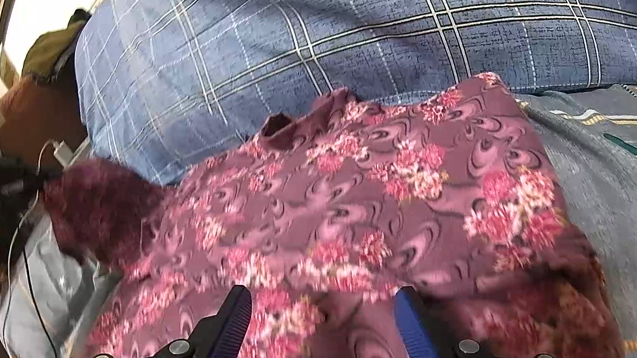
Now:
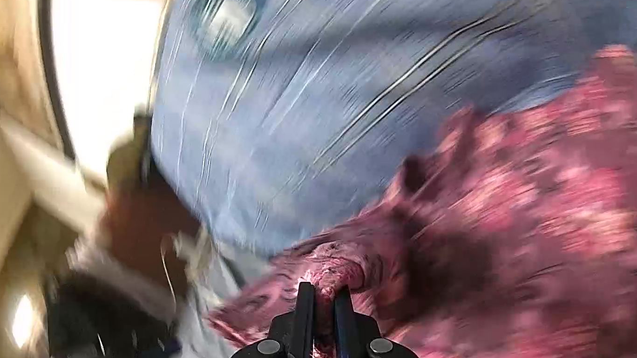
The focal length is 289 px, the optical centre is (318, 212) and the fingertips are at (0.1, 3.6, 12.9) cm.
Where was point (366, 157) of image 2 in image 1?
[247, 103]
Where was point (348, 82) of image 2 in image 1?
[261, 37]
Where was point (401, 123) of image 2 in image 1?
[286, 83]
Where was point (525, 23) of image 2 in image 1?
[422, 39]
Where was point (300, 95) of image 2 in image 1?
[220, 35]
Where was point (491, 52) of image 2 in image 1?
[385, 51]
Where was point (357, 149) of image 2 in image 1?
[243, 94]
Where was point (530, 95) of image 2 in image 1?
[406, 97]
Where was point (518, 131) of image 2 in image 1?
[380, 114]
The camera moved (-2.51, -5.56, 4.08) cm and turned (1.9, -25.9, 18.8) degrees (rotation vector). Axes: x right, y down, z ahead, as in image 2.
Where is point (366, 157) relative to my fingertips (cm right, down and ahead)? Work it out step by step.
In image 1: (247, 103)
Lens distortion: too large to triangulate
Depth by eye ≈ 33.2 cm
Right of the camera ≈ 5.7 cm
Down from the camera ≈ -6.6 cm
From the fingertips = (right, down, depth) - fingertips = (5.7, -6.6, 33.2) - (0.1, 3.6, 12.9) = (5.6, -10.2, 20.3) cm
If I closed now, would that point be between the fingertips? no
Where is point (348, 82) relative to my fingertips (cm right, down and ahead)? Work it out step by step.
In image 1: (261, 37)
Lens distortion: too large to triangulate
Depth by eye ≈ 28.0 cm
Right of the camera ≈ 3.1 cm
Down from the camera ≈ -13.7 cm
From the fingertips = (right, down, depth) - fingertips = (3.1, -13.7, 28.0) - (0.1, 3.6, 12.9) = (3.0, -17.3, 15.1) cm
If I closed now, would that point be between the fingertips? no
